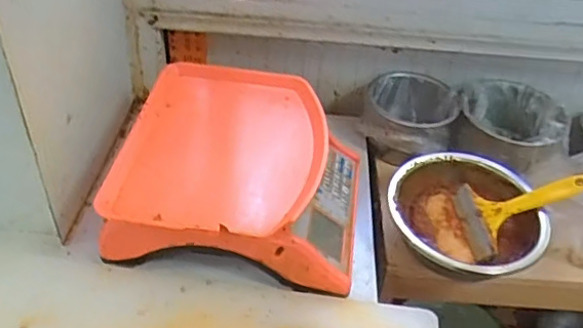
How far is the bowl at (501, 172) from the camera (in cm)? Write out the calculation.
Endpoints: (389, 214), (547, 214)
Physical size ≈ 20.3 cm
Apparent size = 547 − 389 = 158 px
Focal length ≈ 610 px
Distance from the camera = focal length × physical size / apparent size = 610 × 20.3 / 158 = 78.4 cm
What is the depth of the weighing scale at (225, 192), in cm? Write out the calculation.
Endpoints: (96, 194), (354, 234)
Physical size ≈ 32.6 cm
Apparent size = √((354 − 96)² + (234 − 194)²) = 261 px
Distance from the camera = focal length × physical size / apparent size = 610 × 32.6 / 261 = 76.2 cm
